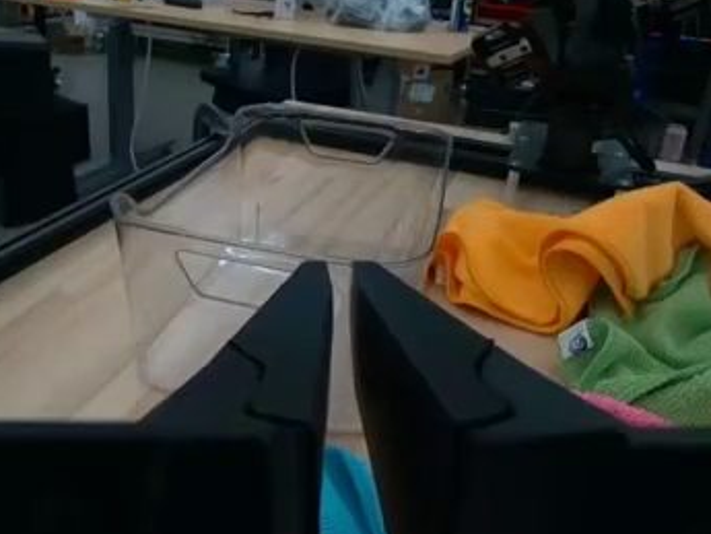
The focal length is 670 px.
which object is farther from the fingertips, the green towel seen at column 689, row 382 or the orange towel seen at column 520, row 262? just the name please. Answer in JSON. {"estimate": "orange towel"}
What's the sideways direction that gets the gripper clear of the soft blue microfiber towel seen at column 351, row 504? Answer in JSON. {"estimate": "left"}
Destination is the orange towel seen at column 520, row 262. Moving the soft blue microfiber towel seen at column 351, row 504 there: closer to the camera or farther from the camera? Answer in JSON. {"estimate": "farther"}
Is the soft blue microfiber towel seen at column 351, row 504 down or up from the green towel seen at column 689, row 382 as it appears in the image? Answer in JSON. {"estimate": "down"}
